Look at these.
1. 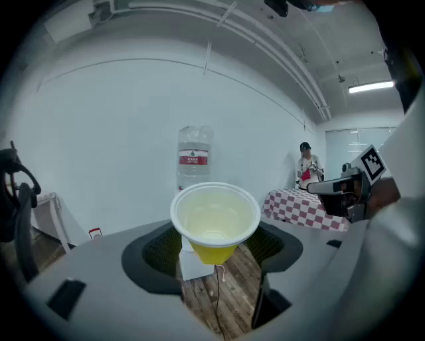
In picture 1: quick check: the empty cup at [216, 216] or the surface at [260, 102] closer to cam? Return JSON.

{"result": "empty cup at [216, 216]"}

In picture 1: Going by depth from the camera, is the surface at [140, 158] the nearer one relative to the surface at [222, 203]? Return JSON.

{"result": false}

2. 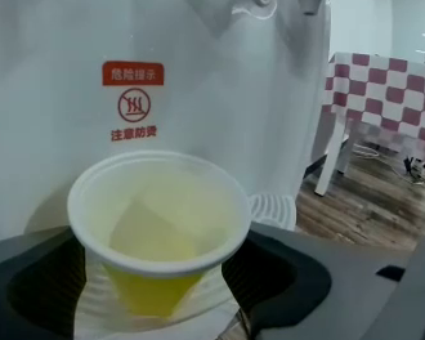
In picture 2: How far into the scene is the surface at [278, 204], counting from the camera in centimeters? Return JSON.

{"result_cm": 22.0}

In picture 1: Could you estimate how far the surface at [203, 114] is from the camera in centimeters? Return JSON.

{"result_cm": 85.7}

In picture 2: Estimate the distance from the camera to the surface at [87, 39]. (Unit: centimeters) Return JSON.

{"result_cm": 5.7}

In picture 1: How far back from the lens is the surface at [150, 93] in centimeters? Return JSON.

{"result_cm": 65.0}

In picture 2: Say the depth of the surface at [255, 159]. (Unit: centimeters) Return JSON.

{"result_cm": 19.5}

